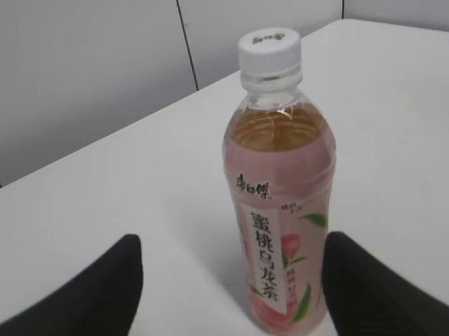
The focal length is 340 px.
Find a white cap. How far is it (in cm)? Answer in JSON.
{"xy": [269, 52], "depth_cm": 15.1}
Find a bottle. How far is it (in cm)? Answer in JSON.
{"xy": [279, 141], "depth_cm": 16.9}
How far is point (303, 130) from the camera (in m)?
0.170
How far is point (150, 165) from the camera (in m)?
0.469
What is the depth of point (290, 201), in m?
0.179
